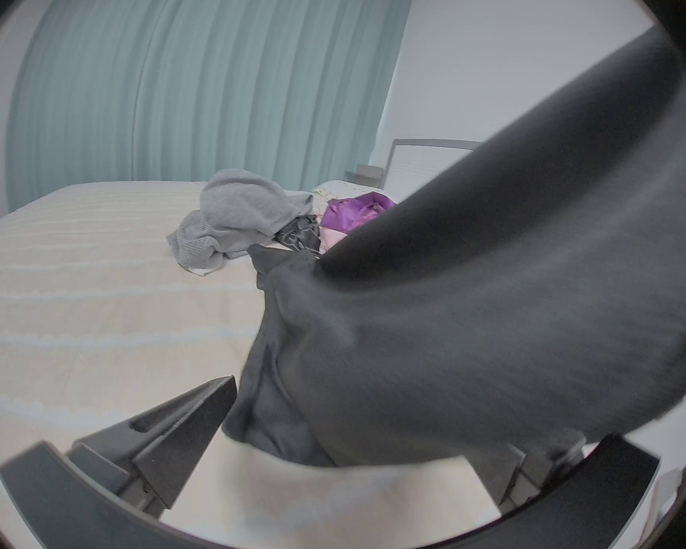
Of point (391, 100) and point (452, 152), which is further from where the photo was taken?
point (391, 100)

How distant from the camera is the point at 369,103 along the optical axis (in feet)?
4.19

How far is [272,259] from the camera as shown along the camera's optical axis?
0.909 feet

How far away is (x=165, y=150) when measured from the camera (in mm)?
919

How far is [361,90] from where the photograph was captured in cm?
120.2

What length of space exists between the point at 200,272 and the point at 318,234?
0.23 meters

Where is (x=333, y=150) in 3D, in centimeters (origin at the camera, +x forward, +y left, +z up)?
(140.8, 6.3, 93.0)

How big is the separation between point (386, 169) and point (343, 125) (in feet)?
1.63

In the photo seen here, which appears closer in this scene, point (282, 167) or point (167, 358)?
point (167, 358)

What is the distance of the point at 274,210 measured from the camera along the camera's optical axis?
13.86 inches

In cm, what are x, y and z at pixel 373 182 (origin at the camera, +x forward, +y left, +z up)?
(135.0, -21.1, 63.2)

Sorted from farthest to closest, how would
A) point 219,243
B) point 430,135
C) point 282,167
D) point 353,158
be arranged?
1. point 353,158
2. point 282,167
3. point 430,135
4. point 219,243

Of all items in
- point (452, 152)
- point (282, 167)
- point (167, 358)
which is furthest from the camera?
point (282, 167)

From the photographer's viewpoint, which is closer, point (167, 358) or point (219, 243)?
point (167, 358)

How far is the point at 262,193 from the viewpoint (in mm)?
330

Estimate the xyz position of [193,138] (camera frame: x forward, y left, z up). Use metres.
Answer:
(0.966, 0.932, 0.879)

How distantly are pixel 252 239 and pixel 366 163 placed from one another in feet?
5.03

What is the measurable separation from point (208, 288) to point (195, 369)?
0.374ft

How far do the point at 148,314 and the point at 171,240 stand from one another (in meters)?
0.13

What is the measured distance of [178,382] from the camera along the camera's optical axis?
0.11 metres

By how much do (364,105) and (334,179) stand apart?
2.042ft

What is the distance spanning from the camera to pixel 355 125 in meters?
1.35

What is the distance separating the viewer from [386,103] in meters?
1.29
